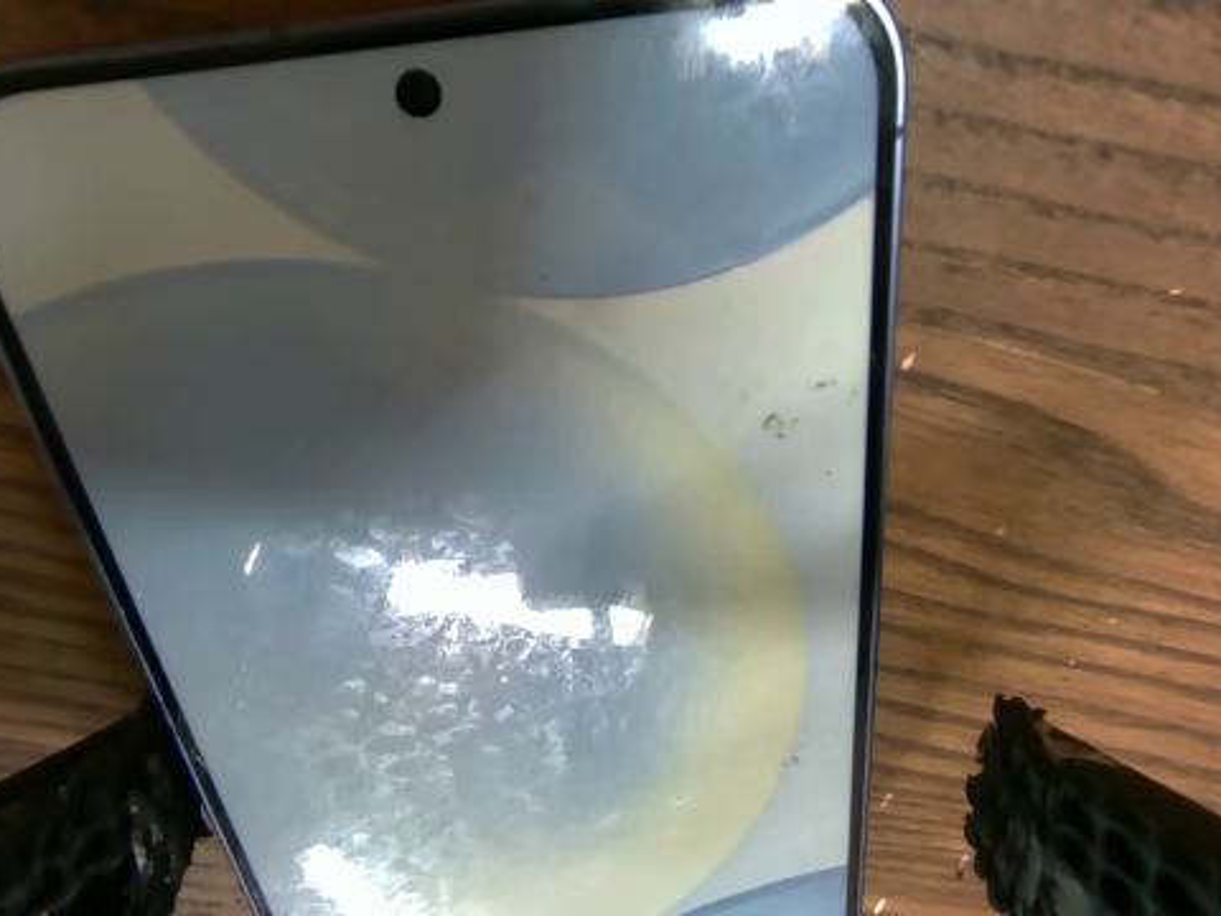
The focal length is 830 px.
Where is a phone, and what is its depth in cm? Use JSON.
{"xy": [433, 270], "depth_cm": 6.9}
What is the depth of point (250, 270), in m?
0.07
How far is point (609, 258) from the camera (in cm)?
6.9
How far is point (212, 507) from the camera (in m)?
0.08
